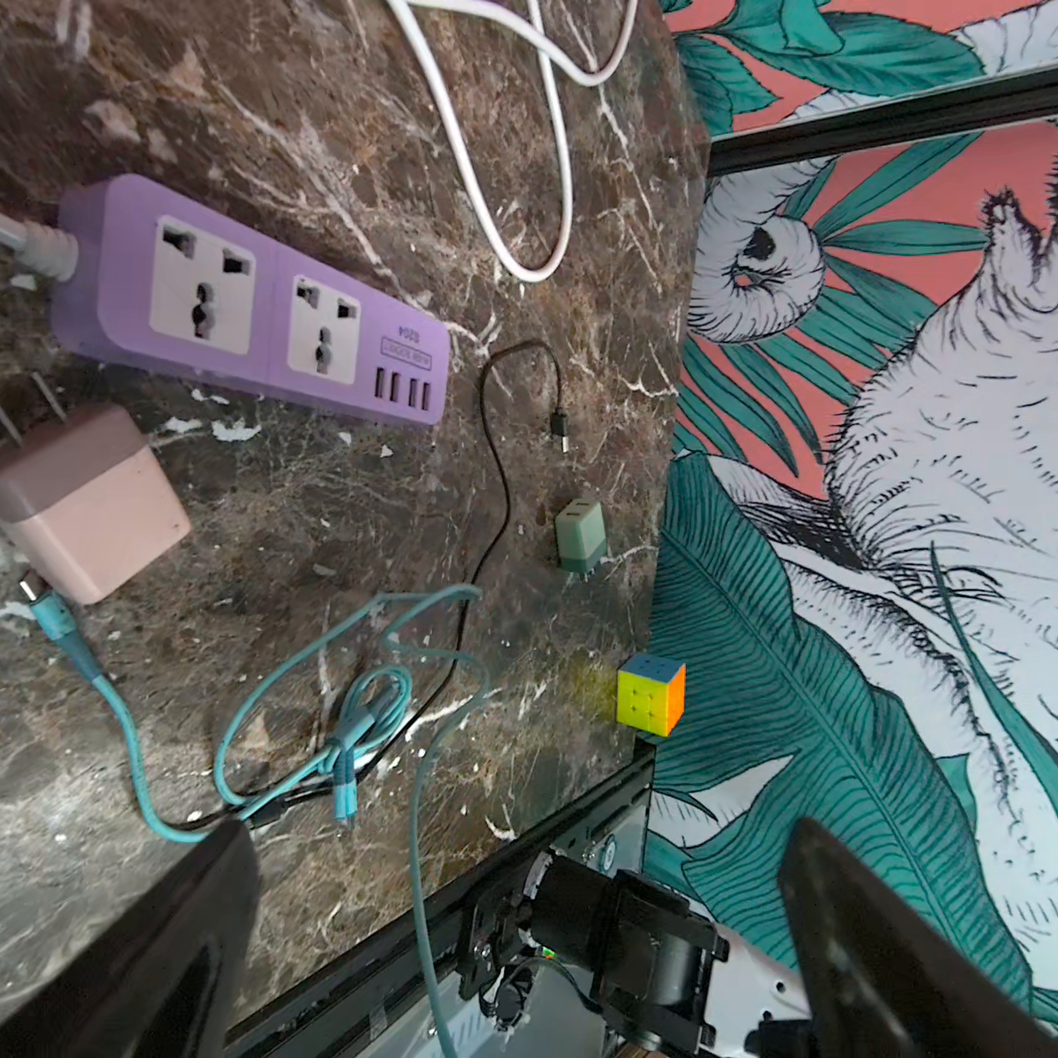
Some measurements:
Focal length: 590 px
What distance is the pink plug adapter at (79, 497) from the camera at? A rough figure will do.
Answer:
The depth is 17 cm.
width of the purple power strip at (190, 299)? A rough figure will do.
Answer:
It measures about 5 cm.
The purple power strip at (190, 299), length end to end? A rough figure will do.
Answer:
Approximately 15 cm.
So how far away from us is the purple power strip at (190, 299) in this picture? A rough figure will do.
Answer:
Its depth is about 19 cm.
